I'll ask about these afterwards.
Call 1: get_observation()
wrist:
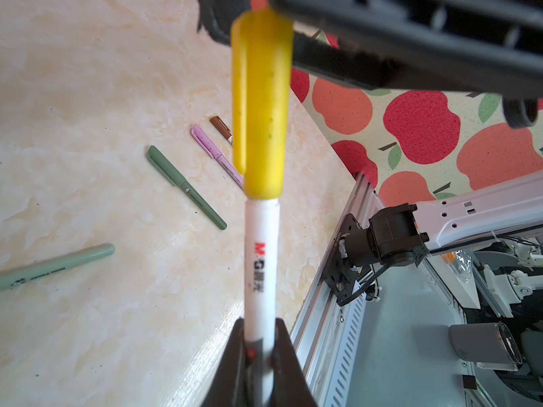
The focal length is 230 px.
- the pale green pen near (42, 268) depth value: 178mm
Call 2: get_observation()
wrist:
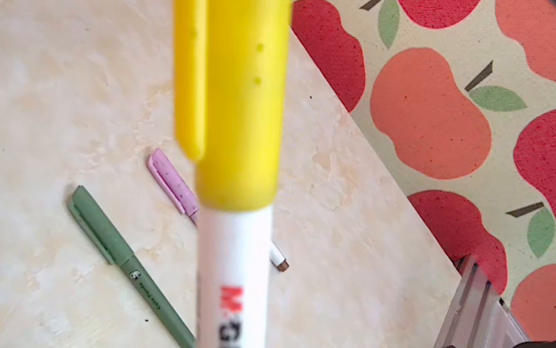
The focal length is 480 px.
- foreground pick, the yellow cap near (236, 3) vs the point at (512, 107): the yellow cap near (236, 3)
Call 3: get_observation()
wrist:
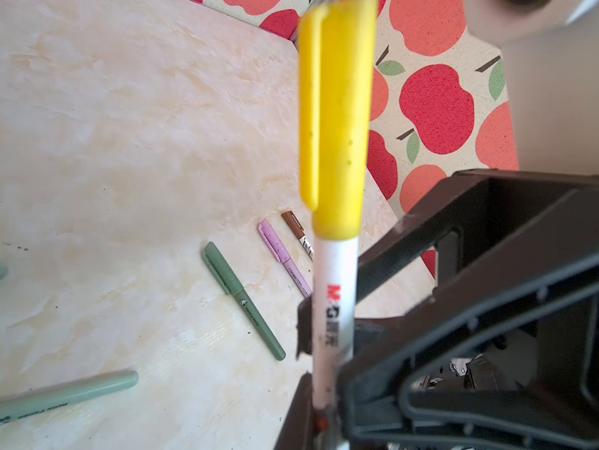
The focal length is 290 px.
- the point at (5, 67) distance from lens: 286mm
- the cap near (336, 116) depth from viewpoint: 53mm
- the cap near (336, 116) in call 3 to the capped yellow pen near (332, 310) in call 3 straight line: 39mm
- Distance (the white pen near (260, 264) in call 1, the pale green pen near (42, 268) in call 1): 221mm
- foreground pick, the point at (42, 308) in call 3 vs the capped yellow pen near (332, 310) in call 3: the capped yellow pen near (332, 310) in call 3
